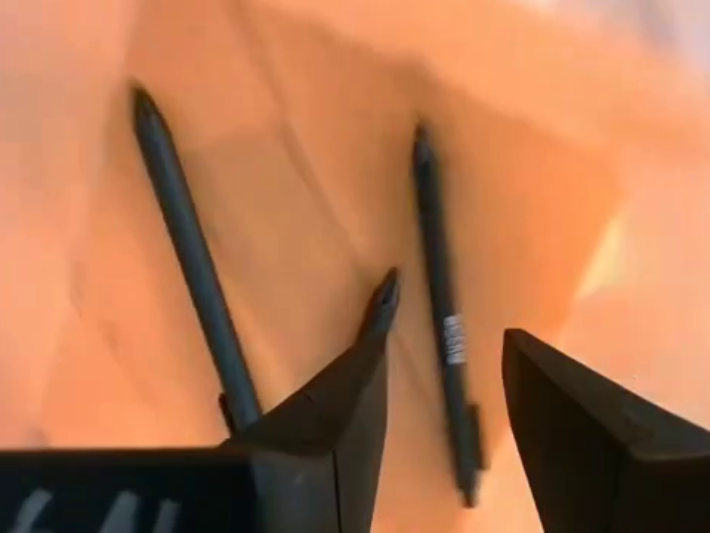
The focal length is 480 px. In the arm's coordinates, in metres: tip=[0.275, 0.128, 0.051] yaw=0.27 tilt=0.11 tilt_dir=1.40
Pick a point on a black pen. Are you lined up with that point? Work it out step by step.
Black pen: pixel (447, 319)
Where the gripper would land: (426, 273)
Offset right in the image ≈ 0.008 m
Offset up in the image ≈ -0.018 m
Image right, in the arm's axes = (cos(yaw), sin(yaw)) = (cos(0.27), sin(0.27)) = (0.964, 0.267)
Image up, in the arm's axes = (-sin(yaw), cos(yaw)) = (-0.267, 0.964)
Move = offset right * image right + offset up * image up = 0.008 * (0.964, 0.267) + (-0.018) * (-0.267, 0.964) = (0.013, -0.015) m
Goal = tip + move = (0.275, 0.128) + (0.013, -0.015) = (0.288, 0.113) m
Distance to move = sqrt(0.013^2 + (-0.015)^2) = 0.01985 m
Lined up (within 0.02 m)? 0.01985 < 0.02, so yes
